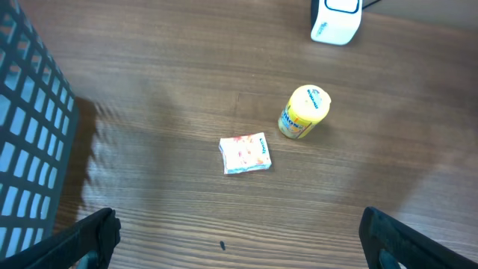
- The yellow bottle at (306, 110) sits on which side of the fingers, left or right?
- Right
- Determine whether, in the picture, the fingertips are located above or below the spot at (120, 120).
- Below
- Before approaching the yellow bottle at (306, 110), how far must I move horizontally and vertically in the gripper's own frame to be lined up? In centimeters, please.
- Right 9.5cm, down 4.8cm
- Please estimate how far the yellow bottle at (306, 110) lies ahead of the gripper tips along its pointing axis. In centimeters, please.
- 25.2cm
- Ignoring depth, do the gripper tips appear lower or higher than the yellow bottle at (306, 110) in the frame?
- Lower
